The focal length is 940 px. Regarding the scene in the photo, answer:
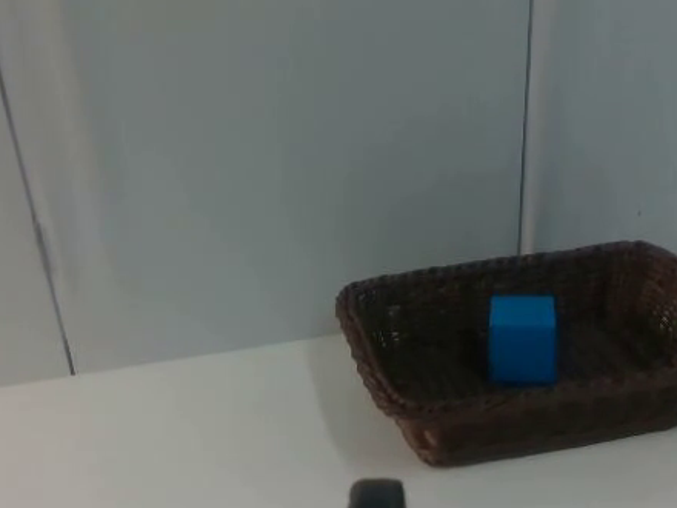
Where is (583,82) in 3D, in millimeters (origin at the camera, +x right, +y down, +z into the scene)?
(198, -138, 769)

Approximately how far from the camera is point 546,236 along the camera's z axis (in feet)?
2.729

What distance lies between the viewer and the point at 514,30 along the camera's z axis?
0.735 metres

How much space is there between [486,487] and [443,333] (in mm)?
165

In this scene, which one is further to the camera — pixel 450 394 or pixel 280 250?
pixel 280 250

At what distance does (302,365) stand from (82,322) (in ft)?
0.604

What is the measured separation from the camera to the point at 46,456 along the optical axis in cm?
70.6

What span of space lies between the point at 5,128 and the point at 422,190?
32.6 cm

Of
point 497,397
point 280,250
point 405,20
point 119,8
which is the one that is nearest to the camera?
point 497,397

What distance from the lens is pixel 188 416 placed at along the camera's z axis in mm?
741

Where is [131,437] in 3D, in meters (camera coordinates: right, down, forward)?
(-0.158, 0.141, 0.721)

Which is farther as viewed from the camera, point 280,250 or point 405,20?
point 280,250

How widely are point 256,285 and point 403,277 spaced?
125 millimetres

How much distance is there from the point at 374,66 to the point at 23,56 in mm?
253

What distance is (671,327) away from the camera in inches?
29.95

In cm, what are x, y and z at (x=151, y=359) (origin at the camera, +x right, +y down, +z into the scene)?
(-16.0, 9.0, 80.5)

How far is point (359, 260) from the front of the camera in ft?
2.636

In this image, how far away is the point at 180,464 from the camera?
69.1cm

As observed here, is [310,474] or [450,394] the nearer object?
[310,474]

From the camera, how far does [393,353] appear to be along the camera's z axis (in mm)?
774

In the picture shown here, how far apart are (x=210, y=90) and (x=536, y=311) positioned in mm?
296

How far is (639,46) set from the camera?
764 mm

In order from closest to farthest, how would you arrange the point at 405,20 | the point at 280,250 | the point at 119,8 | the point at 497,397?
the point at 497,397 < the point at 119,8 < the point at 405,20 < the point at 280,250
